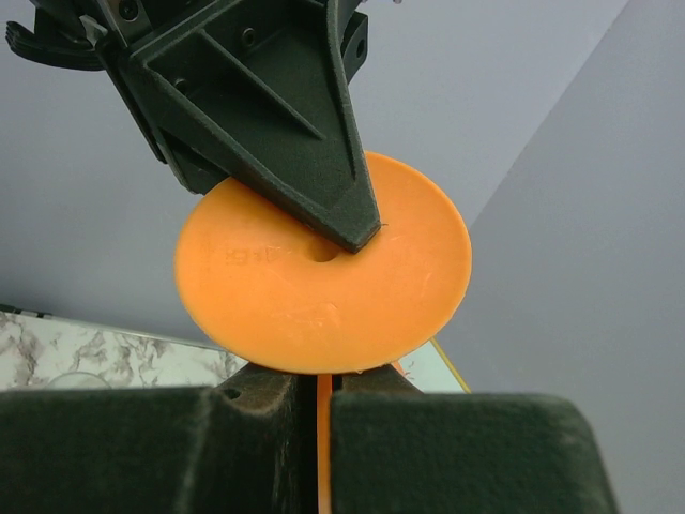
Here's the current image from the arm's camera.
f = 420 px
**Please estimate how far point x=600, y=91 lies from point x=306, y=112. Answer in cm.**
70.6 cm

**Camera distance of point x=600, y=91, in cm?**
65.2 cm

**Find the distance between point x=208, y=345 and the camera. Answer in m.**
0.761 m

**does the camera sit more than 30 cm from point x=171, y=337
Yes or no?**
yes

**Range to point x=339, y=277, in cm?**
9.9 cm

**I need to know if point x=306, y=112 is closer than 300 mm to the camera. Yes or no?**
yes

